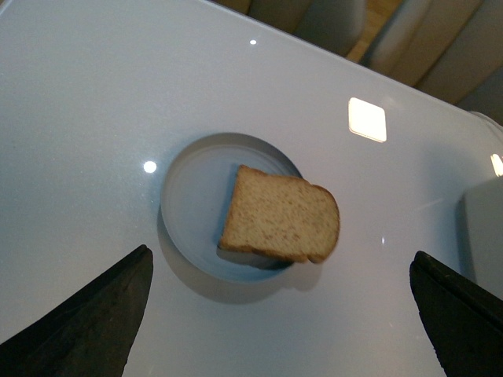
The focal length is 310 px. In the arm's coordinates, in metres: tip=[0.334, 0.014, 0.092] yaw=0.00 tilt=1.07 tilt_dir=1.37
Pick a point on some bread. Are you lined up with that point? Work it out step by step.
Bread: at (281, 217)
Where the gripper would land if it went straight down: (164, 332)
Offset right in the picture ≈ 0.117 m
Offset up in the picture ≈ 0.132 m
Picture right, in the arm's axes = (cos(yaw), sin(yaw)) = (cos(0.00), sin(0.00)) = (1.000, 0.000)
Picture up, in the arm's axes = (-sin(yaw), cos(yaw)) = (0.000, 1.000)
Move = offset right × picture right + offset up × picture up = 0.117 × (1.000, 0.000) + 0.132 × (0.000, 1.000) = (0.117, 0.132) m
Goal = tip + move = (0.334, 0.014) + (0.117, 0.132) = (0.451, 0.146) m
Distance to move = √(0.117² + 0.132²) = 0.176 m
Lined up (within 0.02 m)? 0.176 ≥ 0.02, so no
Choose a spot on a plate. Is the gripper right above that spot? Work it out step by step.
Plate: at (198, 188)
Where the gripper would land if it went straight down: (164, 332)
Offset right in the picture ≈ 0.016 m
Offset up in the picture ≈ 0.168 m
Picture right, in the arm's axes = (cos(yaw), sin(yaw)) = (cos(0.00), sin(0.00)) = (1.000, 0.000)
Picture up, in the arm's axes = (-sin(yaw), cos(yaw)) = (0.000, 1.000)
Move = offset right × picture right + offset up × picture up = 0.016 × (1.000, 0.000) + 0.168 × (0.000, 1.000) = (0.016, 0.168) m
Goal = tip + move = (0.334, 0.014) + (0.016, 0.168) = (0.350, 0.182) m
Distance to move = √(0.016² + 0.168²) = 0.169 m
Lined up (within 0.02 m)? 0.169 ≥ 0.02, so no
